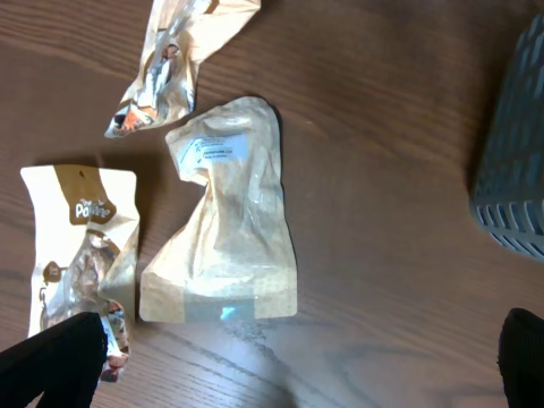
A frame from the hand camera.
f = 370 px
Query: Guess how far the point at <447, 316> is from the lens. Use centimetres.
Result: 36.7 centimetres or so.
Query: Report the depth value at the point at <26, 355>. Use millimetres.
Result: That's 71 millimetres.
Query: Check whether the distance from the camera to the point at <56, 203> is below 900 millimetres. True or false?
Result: true
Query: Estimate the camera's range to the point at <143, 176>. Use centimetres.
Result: It's roughly 40.0 centimetres from the lens.
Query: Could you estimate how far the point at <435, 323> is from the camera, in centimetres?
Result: Around 36.8 centimetres.
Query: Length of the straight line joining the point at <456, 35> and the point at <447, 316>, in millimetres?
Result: 292 millimetres or so.
